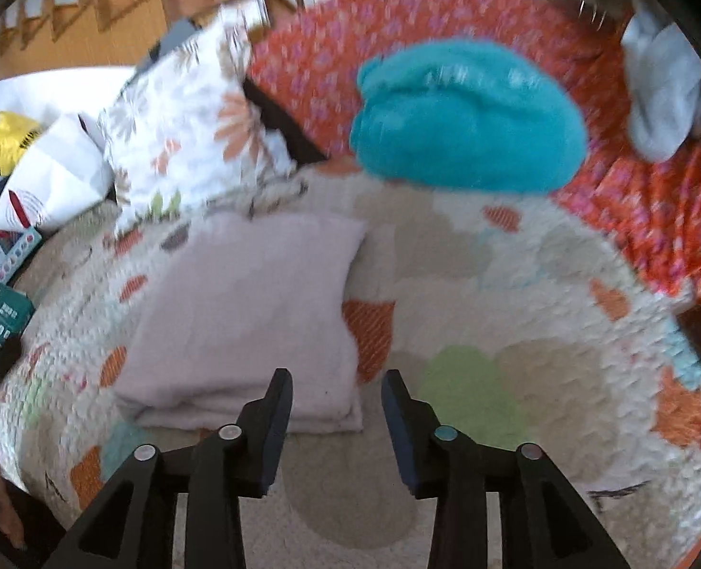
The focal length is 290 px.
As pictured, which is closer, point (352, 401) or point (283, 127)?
point (352, 401)

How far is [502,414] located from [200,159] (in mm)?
582

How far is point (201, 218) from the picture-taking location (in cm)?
46.8

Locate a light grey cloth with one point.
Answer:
(660, 96)

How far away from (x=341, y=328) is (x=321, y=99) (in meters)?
0.493

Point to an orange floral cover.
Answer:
(650,200)

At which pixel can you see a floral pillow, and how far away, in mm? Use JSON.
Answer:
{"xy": [188, 129], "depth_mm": 436}

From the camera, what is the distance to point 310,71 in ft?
1.467

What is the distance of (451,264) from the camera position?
0.948ft

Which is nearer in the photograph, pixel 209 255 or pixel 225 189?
pixel 209 255

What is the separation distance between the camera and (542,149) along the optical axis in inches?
11.74

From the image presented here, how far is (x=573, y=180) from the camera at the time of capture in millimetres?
323

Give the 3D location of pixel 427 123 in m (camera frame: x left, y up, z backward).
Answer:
(-0.102, 0.211, -0.331)

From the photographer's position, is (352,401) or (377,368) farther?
(377,368)

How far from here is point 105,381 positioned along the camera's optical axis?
23.5cm

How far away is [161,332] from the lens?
209mm

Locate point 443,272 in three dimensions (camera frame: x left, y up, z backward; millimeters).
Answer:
(-93, 13, -283)

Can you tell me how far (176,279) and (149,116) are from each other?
46.2cm

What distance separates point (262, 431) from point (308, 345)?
12.0cm

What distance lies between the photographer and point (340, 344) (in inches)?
7.53
